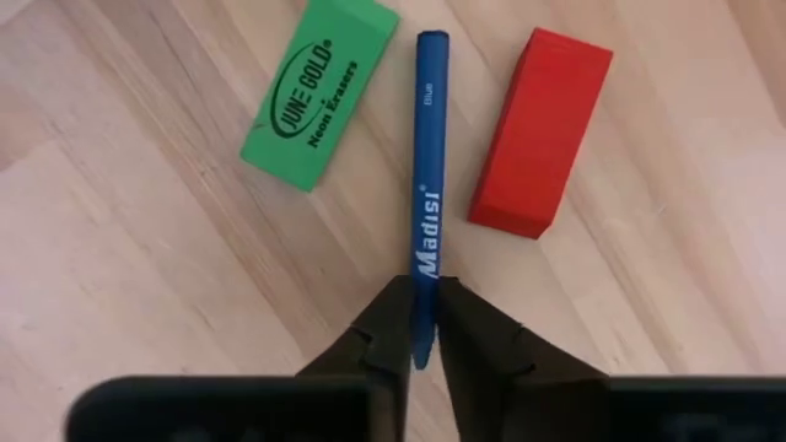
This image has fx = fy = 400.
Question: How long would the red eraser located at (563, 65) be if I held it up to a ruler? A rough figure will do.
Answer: 5 centimeters.

